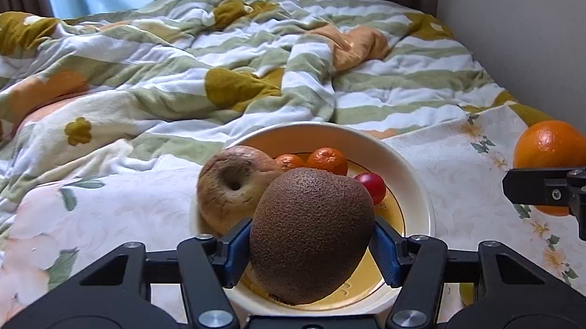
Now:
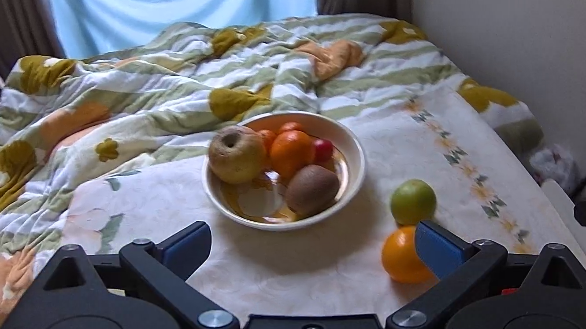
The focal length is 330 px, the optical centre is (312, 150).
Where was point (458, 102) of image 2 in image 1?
[522, 129]
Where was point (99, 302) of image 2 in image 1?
on the gripper
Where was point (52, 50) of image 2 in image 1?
[38, 6]
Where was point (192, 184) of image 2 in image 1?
[174, 218]
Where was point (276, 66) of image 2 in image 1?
[289, 48]
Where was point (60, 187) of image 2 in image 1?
[22, 172]
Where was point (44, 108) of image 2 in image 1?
[17, 73]
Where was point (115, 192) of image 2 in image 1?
[69, 212]
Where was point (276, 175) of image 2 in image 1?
hidden
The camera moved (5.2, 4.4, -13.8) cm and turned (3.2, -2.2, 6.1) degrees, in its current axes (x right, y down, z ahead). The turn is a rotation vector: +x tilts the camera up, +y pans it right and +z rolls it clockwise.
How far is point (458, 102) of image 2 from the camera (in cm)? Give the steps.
In image 1: (522, 129)
Lens distortion: too large to triangulate
Depth ≈ 50.5 cm
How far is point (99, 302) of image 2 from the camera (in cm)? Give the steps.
In image 1: it moves with the camera, so can't triangulate
Depth ≈ 5.8 cm
